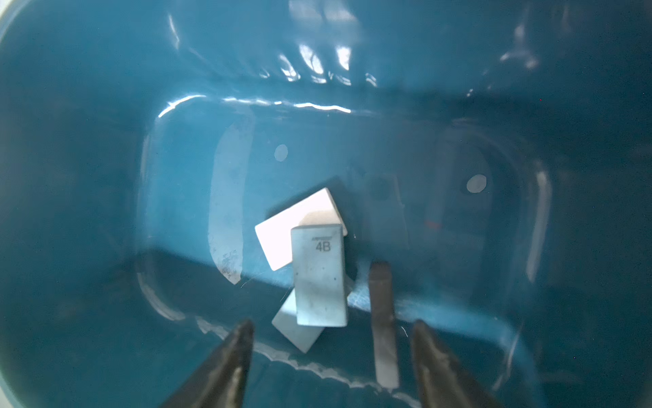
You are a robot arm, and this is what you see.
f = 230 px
Prompt: How far should you strafe to line up with the small blue eraser at (318,242)?
Response: 6 millimetres left.

Prompt: How far should you strafe to line up with the pale eraser at (315,210)?
Response: 7 millimetres left.

Prompt: vertical gripper-frame offset to the pale eraser at (315,210)?
[1] 32 millimetres up
[2] 32 millimetres down
Response: 1

Prompt: Estimate how much forward motion is left before the fingertips come level with the small blue eraser at (318,242).
[1] 26 millimetres
[2] 48 millimetres
[3] 86 millimetres
[4] 156 millimetres
Response: 1

Prompt: Along the approach axis only, how far from the fingertips to the pale eraser at (315,210)?
[1] 21 millimetres
[2] 79 millimetres
[3] 11 millimetres
[4] 41 millimetres
Response: 4

